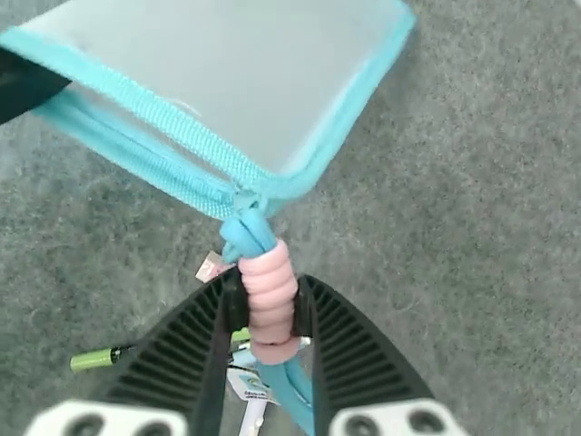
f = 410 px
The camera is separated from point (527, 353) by 31.0 centimetres.
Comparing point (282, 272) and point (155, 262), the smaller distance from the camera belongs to point (282, 272).
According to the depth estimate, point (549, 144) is 31.2 centimetres from the camera.
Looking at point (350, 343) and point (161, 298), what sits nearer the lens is point (350, 343).
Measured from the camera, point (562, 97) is 31.3 centimetres away.
